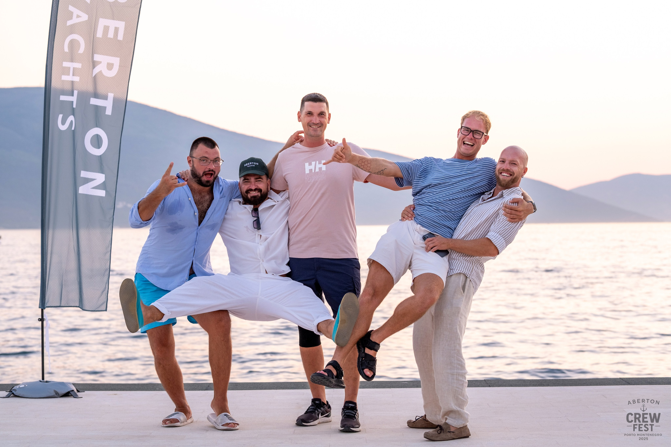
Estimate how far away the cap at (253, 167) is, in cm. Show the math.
Edge pixels: (239, 168), (266, 165)
Actual span: about 15.2 cm
Span in the image = sqrt((266 - 239)^2 + (168 - 165)^2) = 27 px
Focal length: about 1560 px
Distance from the camera = focal length * actual span / span in the image = 1560 * 15.2 / 27 = 878.2 cm
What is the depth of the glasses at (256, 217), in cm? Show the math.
Edge pixels: (254, 207), (257, 230)
Actual span: about 12.1 cm
Span in the image = sqrt((257 - 254)^2 + (230 - 207)^2) = 23 px
Distance from the camera = focal length * actual span / span in the image = 1560 * 12.1 / 23 = 820.7 cm
